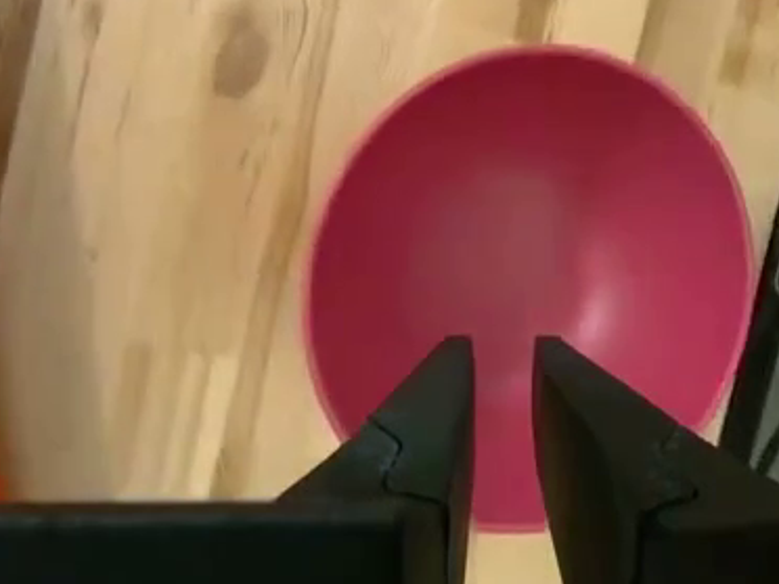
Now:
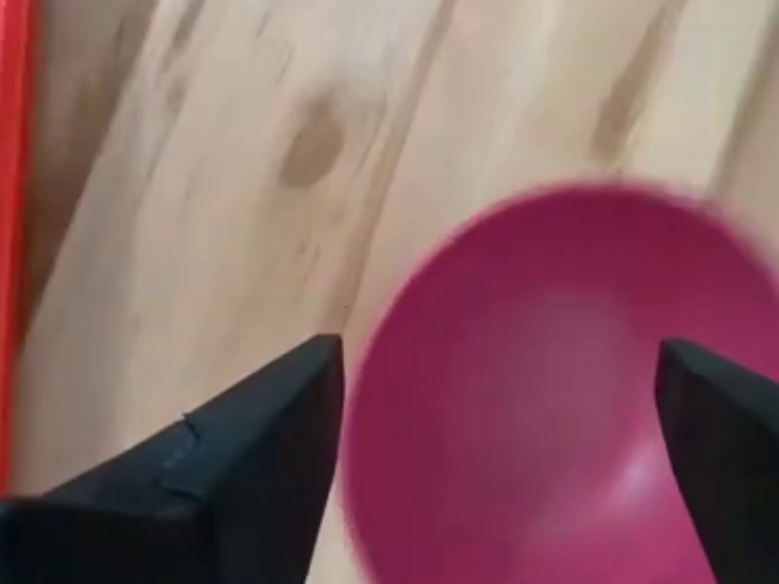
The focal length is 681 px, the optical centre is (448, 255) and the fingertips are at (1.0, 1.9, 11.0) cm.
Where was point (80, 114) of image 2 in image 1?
out of view
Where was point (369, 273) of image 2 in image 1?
[314, 172]
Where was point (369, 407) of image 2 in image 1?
[328, 292]
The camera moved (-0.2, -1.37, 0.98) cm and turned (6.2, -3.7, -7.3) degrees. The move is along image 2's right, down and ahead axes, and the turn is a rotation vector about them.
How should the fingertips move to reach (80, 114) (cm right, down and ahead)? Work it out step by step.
Match in image 1: out of view, so can't triangulate
Estimated depth ≈ 22.4 cm
Right of the camera = (x - centre x) * depth / focal length = (80 - 448) * 22.4 / 681 = -12.1 cm
Down from the camera = (y - centre y) * depth / focal length = (114 - 255) * 22.4 / 681 = -4.6 cm
Offset = (right, down, depth) - fingertips = (-12.1, -4.6, 22.4) - (1.0, 1.9, 11.0) = (-13.1, -6.5, 11.4) cm
Would closing now pinch that exact spot? no
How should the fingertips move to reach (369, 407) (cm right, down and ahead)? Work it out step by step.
Match in image 1: (328, 292)
Lens distortion: small
Corrected for the turn = (328, 292) rotated by (-6.2, 3.7, 7.3) degrees = (363, 353)
Parallax in y = 353 - 407 = -54 px
Pixels from centre = 353 - 255 = 98 px
Depth = (focal length * move down - pixels from centre * move ahead) / parallax = (681 * (-1.37) - 98 * 0.98) / (-54) = (-932.97 - 96.04) / (-54) = -1029.01 / (-54) = 19.1 cm
Right of the camera = (x - centre x) * depth / focal length = (369 - 448) * 19.1 / 681 = -2.2 cm
Down from the camera = (y - centre y) * depth / focal length = (407 - 255) * 19.1 / 681 = 4.3 cm
Offset = (right, down, depth) - fingertips = (-2.2, 4.3, 19.1) - (1.0, 1.9, 11.0) = (-3.2, 2.4, 8.1) cm
Would closing now pinch that exact spot? no
